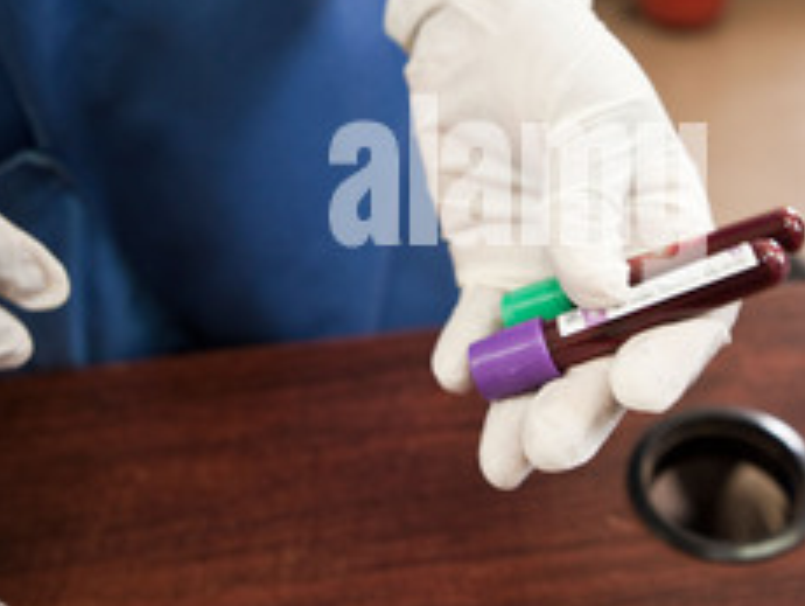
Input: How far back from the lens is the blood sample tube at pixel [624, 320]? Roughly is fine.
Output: 0.35 meters
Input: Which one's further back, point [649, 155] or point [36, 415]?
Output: point [36, 415]
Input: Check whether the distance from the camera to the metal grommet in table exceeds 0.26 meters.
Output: yep
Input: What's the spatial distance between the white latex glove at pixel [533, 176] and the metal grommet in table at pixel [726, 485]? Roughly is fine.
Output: 0.15 meters
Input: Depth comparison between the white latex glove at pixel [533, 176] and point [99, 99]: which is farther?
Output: point [99, 99]
